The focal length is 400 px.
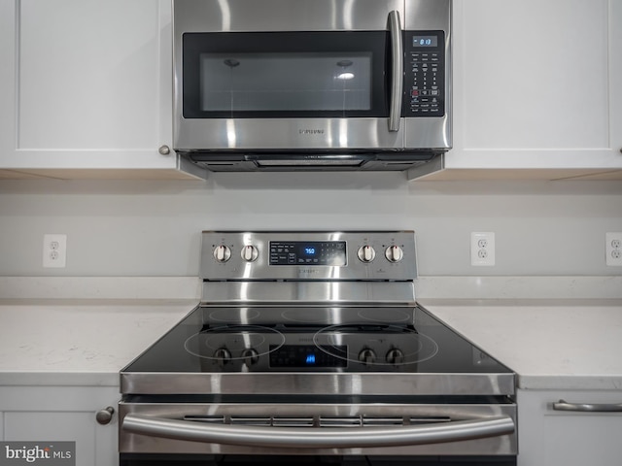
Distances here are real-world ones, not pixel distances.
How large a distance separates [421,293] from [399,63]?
76cm

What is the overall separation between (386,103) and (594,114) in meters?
0.57

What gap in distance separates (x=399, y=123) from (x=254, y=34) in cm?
44

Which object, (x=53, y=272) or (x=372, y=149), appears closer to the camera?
(x=372, y=149)

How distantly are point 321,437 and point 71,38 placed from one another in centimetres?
117

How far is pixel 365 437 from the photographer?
2.25ft

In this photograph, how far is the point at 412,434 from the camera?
69 cm

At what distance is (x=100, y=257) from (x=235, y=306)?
1.71 ft

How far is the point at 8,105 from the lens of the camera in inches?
41.8

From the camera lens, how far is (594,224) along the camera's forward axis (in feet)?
4.53

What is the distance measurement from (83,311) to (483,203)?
4.44 ft

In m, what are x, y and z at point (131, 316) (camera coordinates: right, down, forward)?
(-0.52, 0.24, 1.14)

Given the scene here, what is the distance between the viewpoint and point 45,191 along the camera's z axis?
139cm

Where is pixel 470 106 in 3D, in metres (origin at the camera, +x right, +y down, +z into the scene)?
(0.43, -0.34, 1.06)

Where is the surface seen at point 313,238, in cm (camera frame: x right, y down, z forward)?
(1, 2, 134)

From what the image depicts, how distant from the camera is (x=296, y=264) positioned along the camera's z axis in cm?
133

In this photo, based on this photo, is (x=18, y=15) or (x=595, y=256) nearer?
(x=18, y=15)

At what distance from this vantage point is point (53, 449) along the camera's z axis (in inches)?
30.6

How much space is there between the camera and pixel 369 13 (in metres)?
1.00

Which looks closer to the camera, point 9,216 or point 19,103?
point 19,103

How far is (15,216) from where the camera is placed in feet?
4.56
